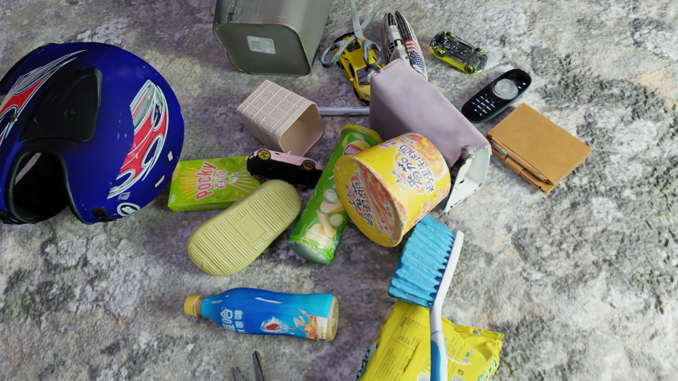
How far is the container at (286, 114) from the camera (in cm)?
81.4
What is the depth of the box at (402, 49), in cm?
85.6
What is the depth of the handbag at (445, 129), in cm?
72.9
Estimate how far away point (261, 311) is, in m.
0.654
